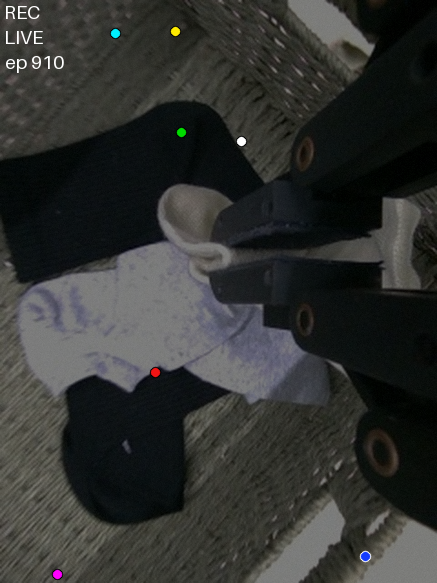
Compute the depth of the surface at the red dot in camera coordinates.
23.1 centimetres

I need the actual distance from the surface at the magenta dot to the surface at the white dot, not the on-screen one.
29.6 centimetres

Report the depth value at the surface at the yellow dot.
24.5 centimetres

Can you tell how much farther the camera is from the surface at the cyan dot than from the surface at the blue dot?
10.0 centimetres

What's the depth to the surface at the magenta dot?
24.6 centimetres

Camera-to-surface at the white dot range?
24.7 centimetres

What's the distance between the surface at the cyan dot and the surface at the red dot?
20.3 centimetres

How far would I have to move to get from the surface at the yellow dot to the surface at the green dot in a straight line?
6.6 centimetres

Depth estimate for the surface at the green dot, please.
23.7 centimetres

